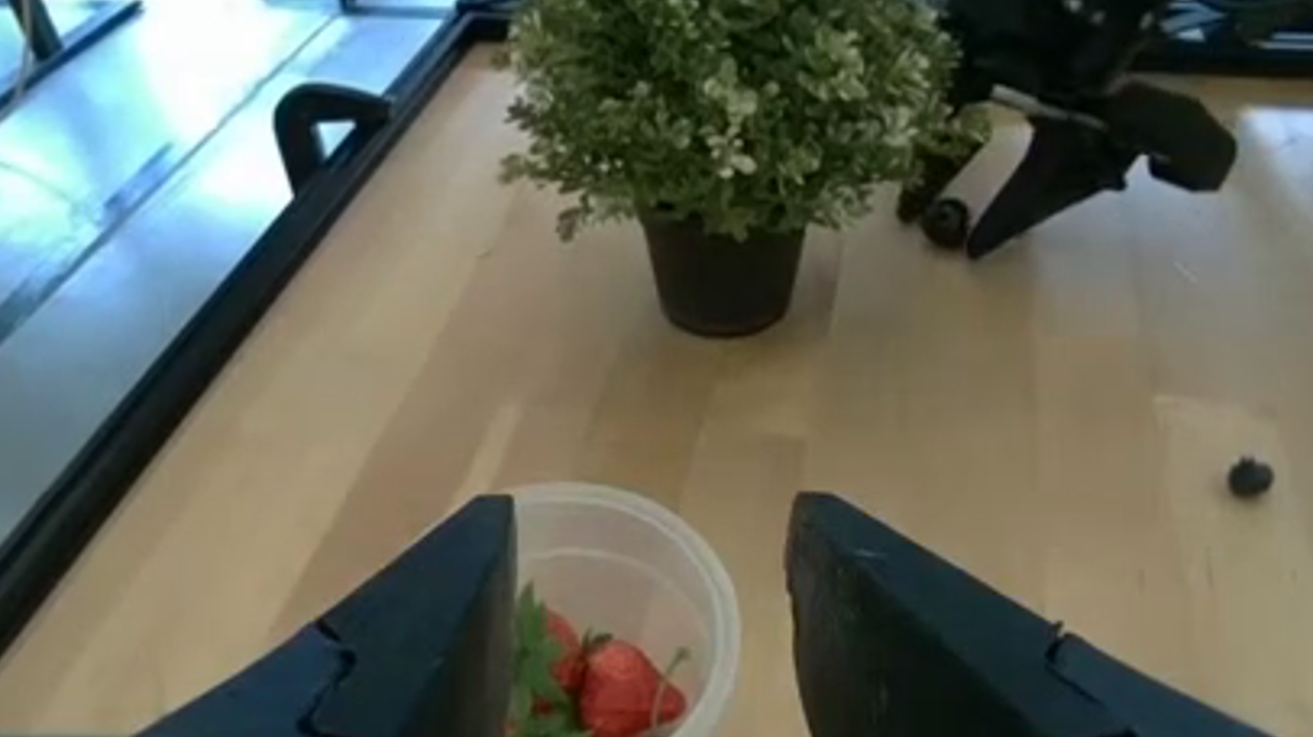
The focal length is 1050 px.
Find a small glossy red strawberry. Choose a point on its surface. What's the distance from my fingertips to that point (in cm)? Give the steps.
Where the fingertips would meet: pixel (659, 542), depth: about 11.0 cm
Small glossy red strawberry: pixel (635, 703), depth: about 33.3 cm
Ahead = object depth - fingertip depth = 33.3 - 11.0 = 22.3 cm
Right of the fingertips: about 1.3 cm
Down from the fingertips: about 9.0 cm
Total distance = sqrt(ahead^2 + right^2 + down^2) = sqrt(22.3^2 + 1.3^2 + 9.0^2) = 24.1 cm
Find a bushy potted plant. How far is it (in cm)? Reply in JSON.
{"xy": [729, 56], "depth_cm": 37.1}
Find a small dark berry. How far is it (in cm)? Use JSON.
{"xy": [1246, 476], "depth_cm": 40.6}
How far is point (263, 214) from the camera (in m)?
2.198
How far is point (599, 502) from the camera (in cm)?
33.7
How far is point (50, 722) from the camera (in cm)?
37.9
